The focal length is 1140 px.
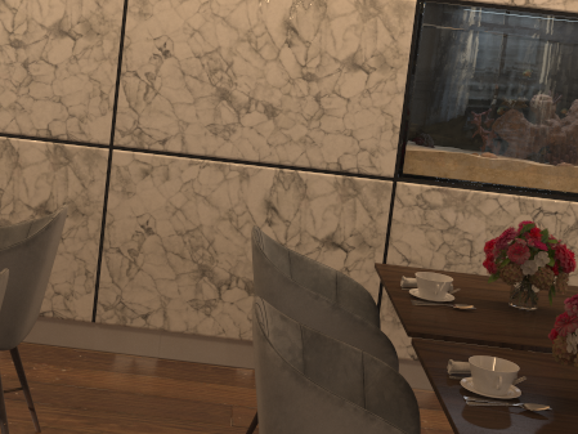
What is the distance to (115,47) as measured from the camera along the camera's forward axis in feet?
15.9

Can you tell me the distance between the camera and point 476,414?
8.94 ft

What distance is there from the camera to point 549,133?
197 inches

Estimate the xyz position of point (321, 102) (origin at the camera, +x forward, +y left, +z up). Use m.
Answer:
(4.92, -0.14, 0.50)

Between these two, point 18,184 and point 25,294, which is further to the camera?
point 18,184

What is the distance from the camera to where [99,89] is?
4.88m

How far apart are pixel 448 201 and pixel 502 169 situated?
273 millimetres

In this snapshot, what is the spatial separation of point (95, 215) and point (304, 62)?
1132mm

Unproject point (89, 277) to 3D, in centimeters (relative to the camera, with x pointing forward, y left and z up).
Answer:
(503, 88, -27)

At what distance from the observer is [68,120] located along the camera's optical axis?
4898 millimetres

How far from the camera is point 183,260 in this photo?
16.5 ft

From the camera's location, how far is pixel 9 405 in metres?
4.34

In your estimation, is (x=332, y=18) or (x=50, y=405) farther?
(x=332, y=18)

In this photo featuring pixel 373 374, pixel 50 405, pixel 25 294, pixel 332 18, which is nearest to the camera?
pixel 373 374

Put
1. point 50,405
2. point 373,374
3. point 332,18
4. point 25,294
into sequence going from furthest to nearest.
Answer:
point 332,18 > point 50,405 > point 25,294 > point 373,374

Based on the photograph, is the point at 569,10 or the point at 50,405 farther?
the point at 569,10

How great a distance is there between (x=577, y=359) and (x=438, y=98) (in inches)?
90.1

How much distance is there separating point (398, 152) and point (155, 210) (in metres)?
1.09

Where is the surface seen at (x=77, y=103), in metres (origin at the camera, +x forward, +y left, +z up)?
(4.89, 0.92, 0.49)

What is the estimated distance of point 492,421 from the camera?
2687mm

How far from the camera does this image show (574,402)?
2.91 meters

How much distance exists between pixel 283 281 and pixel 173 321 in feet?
5.16

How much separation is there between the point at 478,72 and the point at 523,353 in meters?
1.93
